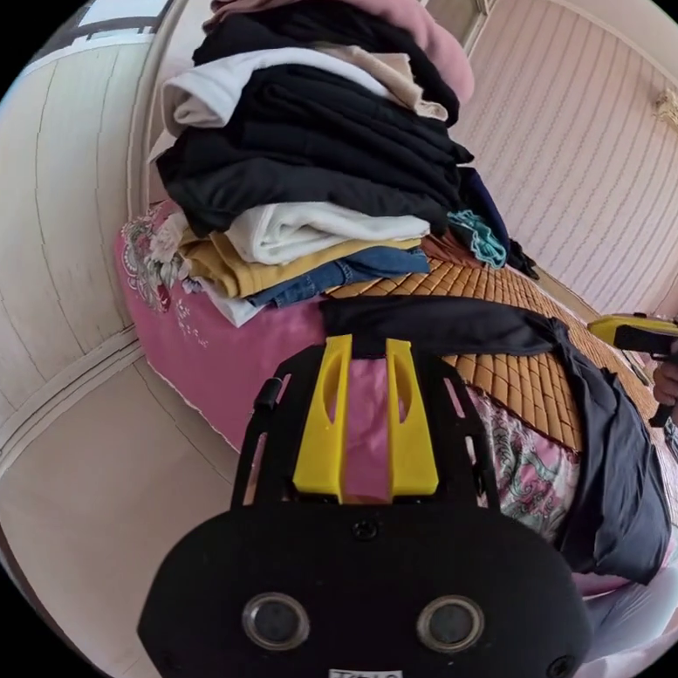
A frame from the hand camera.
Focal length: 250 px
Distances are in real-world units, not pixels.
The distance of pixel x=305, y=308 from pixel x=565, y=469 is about 39.9 cm.
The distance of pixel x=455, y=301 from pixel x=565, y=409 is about 27.3 cm.
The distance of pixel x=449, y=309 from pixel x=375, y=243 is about 16.9 cm.
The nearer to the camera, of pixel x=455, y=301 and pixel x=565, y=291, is pixel x=455, y=301.
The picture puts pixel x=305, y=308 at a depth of 30.5 cm.
